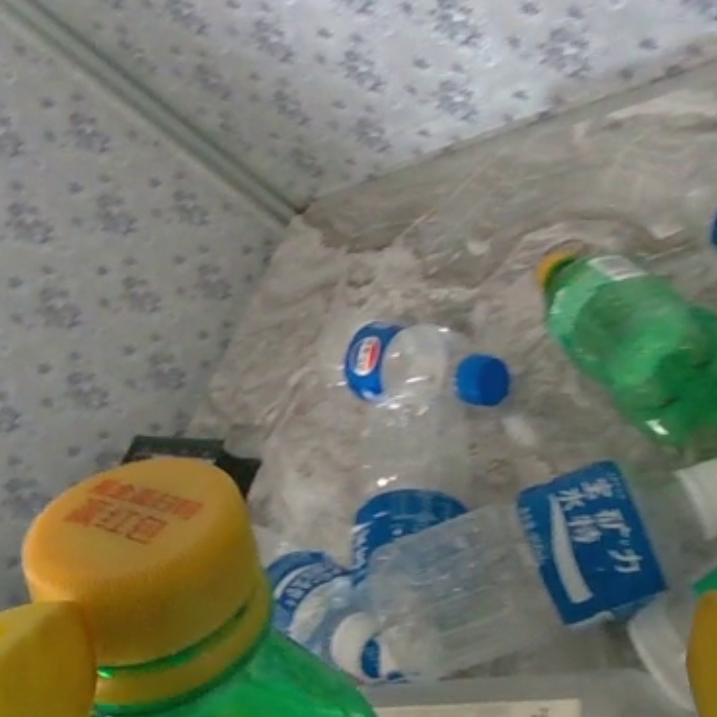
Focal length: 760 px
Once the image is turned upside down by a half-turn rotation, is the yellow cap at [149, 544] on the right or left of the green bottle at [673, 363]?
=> Right
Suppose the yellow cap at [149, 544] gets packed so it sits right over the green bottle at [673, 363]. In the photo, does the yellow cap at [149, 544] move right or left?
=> Right
